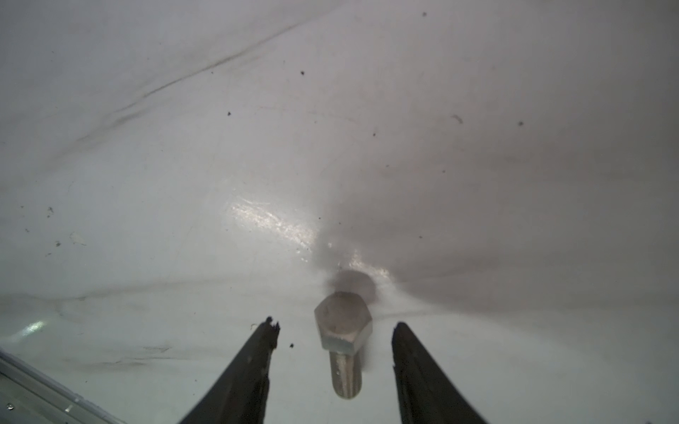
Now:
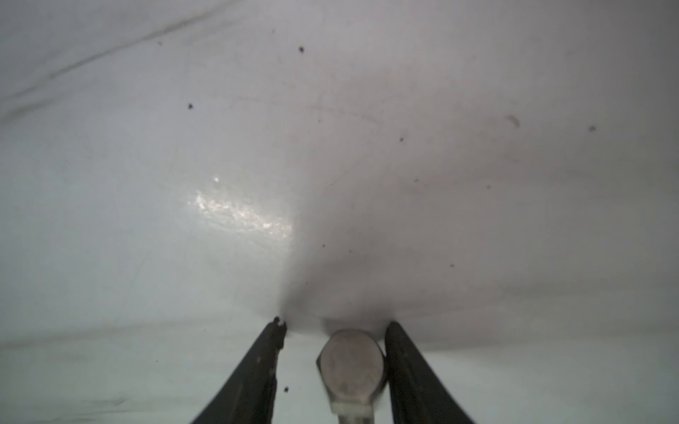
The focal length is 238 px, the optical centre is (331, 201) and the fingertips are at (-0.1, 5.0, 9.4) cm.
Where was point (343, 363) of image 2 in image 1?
[335, 313]
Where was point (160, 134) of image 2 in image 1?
[207, 134]
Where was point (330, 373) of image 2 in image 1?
[323, 318]
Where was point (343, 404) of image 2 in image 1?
[332, 342]
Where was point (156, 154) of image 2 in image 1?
[204, 148]
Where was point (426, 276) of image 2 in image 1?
[400, 246]
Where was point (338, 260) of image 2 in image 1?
[331, 230]
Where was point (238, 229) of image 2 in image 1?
[258, 203]
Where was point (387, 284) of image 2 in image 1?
[370, 253]
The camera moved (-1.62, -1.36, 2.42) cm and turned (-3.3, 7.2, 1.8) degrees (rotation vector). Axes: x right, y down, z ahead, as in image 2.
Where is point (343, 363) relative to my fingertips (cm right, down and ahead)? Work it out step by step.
In image 1: (335, 313)
Lens distortion: small
Corrected for the turn = (335, 313) rotated by (3.3, -7.2, -1.8) degrees = (309, 297)
Disparity in y = 297 − 363 = -66 px
Pixels from centre = 297 − 201 = 96 px
Depth = (focal length × move down − pixels from centre × move ahead) ÷ disparity = (238 × (-1.36) − 96 × 2.42) ÷ (-66) = (-323.68 − 232.32) ÷ (-66) = -556 ÷ (-66) = 8.4 cm
Right of the camera ≈ 0.5 cm
Down from the camera ≈ 5.4 cm
From the fingertips = (right, down, depth) − fingertips = (0.5, 5.4, 8.4) − (-0.1, 5.0, 9.4) = (0.6, 0.4, -1.0) cm
Would the fingertips close on that exact spot? yes
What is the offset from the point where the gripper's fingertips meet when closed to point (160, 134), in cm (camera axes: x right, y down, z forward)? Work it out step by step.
In image 1: (207, 134)
Lens distortion: small
Corrected for the turn = (207, 134) rotated by (3.3, -7.2, -1.8) degrees = (161, 118)
Disparity in y = 118 − 134 = -16 px
Pixels from centre = 118 − 201 = -83 px
Depth = (focal length × move down − pixels from centre × move ahead) ÷ disparity = (238 × (-1.36) − (-83) × 2.42) ÷ (-16) = (-323.68 − (-200.86)) ÷ (-16) = -122.82 ÷ (-16) = 7.7 cm
Right of the camera ≈ -5.5 cm
Down from the camera ≈ -2.0 cm
From the fingertips = (right, down, depth) − fingertips = (-5.5, -2.0, 7.7) − (-0.1, 5.0, 9.4) = (-5.4, -7.0, -1.7) cm
Would the fingertips close on that exact spot? no
